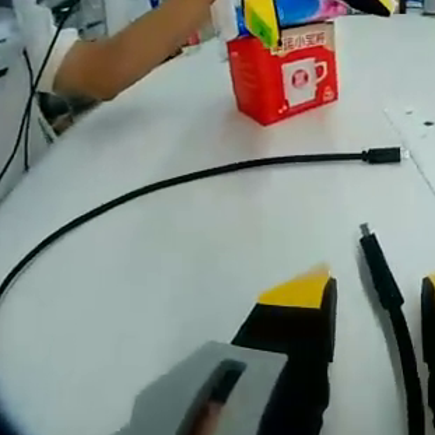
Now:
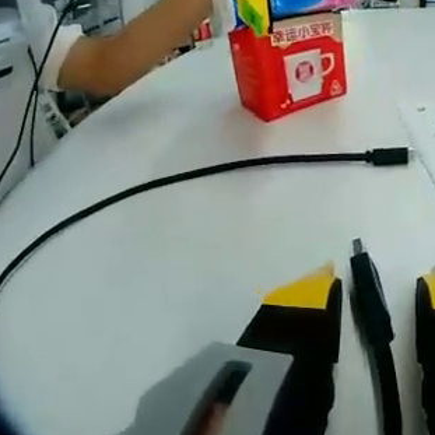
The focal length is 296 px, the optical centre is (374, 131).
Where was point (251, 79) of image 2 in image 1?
[249, 84]
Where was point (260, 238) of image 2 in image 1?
[272, 229]
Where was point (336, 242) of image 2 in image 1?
[342, 230]
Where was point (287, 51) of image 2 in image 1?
[285, 59]
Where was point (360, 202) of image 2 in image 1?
[359, 195]
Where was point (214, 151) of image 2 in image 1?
[217, 153]
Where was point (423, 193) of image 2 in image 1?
[414, 186]
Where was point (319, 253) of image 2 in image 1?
[328, 240]
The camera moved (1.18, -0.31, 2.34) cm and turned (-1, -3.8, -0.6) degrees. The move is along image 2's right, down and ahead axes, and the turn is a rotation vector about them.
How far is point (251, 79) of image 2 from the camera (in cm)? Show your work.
In image 1: (249, 84)
Lens distortion: too large to triangulate
Estimated depth ≈ 29.0 cm
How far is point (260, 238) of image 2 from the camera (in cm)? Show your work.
In image 1: (272, 229)
Lens distortion: too large to triangulate
Estimated depth ≈ 15.2 cm
